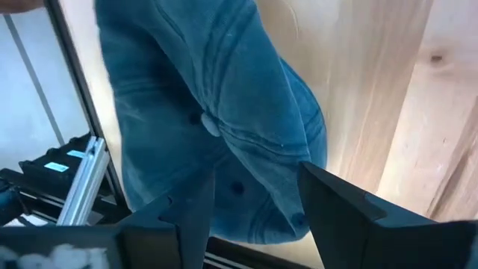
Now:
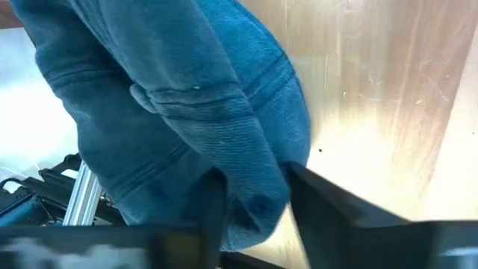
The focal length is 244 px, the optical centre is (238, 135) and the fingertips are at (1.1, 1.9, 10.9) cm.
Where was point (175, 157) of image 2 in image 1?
[210, 163]
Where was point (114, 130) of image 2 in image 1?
[162, 134]
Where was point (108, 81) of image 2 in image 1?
[161, 93]
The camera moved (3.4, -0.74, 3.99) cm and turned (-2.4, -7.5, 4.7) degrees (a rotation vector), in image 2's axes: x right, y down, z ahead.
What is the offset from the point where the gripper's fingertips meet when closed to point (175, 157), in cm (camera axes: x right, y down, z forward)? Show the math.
Match in image 1: (210, 163)
Lens distortion: small
Without the rotation = (210, 163) rotated by (2.4, 7.5, -4.7) degrees = (244, 153)
Shift in x = 244 - 175 = 69 px
Pixels from centre = 244 - 238 = 6 px
Depth = (focal length * move right - pixels from centre * move ahead) / shift = (244 * 3.4 - 6 * 3.99) / 69 = (829.6 - 23.94) / 69 = 805.66 / 69 = 11.7 cm
Right of the camera = (x - centre x) * depth / focal length = (175 - 238) * 11.7 / 244 = -3.0 cm
Down from the camera = (y - centre y) * depth / focal length = (157 - 135) * 11.7 / 244 = 1.1 cm
Offset = (right, down, depth) - fingertips = (-3.0, 1.1, 11.7) - (1.1, 1.9, 10.9) = (-4.1, -0.8, 0.8) cm
If I closed now, would that point be between the fingertips? maybe
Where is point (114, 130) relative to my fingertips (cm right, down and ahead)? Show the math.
Match in image 1: (162, 134)
Lens distortion: small
Without the rotation = (162, 134) rotated by (2.4, 7.5, -4.7) degrees = (196, 129)
Shift in x = 196 - 114 = 82 px
Pixels from centre = 196 - 238 = -42 px
Depth = (focal length * move right - pixels from centre * move ahead) / shift = (244 * 3.4 - (-42) * 3.99) / 82 = (829.6 - (-167.58)) / 82 = 997.18 / 82 = 12.2 cm
Right of the camera = (x - centre x) * depth / focal length = (114 - 238) * 12.2 / 244 = -6.2 cm
Down from the camera = (y - centre y) * depth / focal length = (130 - 135) * 12.2 / 244 = -0.2 cm
Offset = (right, down, depth) - fingertips = (-6.2, -0.2, 12.2) - (1.1, 1.9, 10.9) = (-7.3, -2.1, 1.3) cm
If I closed now, would that point be between the fingertips? no
